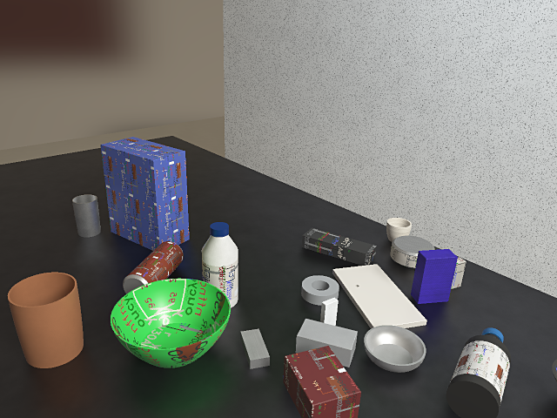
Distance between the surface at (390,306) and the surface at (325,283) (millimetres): 119
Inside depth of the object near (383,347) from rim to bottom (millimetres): 23
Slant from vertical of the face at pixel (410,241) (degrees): 90
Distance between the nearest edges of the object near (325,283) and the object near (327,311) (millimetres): 59
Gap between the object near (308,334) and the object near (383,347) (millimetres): 11
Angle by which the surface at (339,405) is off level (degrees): 90
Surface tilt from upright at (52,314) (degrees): 1
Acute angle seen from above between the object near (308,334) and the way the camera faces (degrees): 71
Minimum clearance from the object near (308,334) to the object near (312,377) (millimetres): 19
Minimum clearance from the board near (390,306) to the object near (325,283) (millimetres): 15
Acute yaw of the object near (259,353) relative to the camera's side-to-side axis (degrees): 74
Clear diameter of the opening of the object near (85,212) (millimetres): 46
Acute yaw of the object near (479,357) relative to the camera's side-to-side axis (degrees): 58
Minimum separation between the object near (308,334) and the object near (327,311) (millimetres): 11
